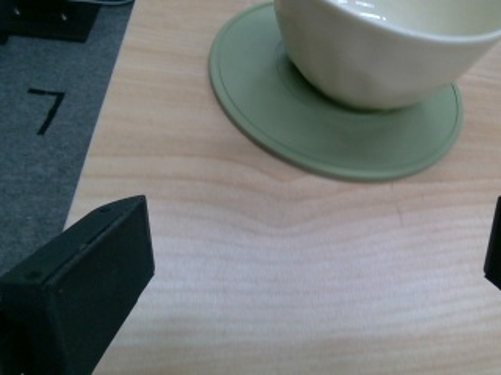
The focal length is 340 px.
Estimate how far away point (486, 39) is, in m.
0.134
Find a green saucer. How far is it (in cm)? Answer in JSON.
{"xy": [346, 144], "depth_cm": 17.9}
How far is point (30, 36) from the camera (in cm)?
102.9
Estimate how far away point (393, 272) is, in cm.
15.0
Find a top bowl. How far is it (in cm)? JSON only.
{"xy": [379, 50], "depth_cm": 13.6}
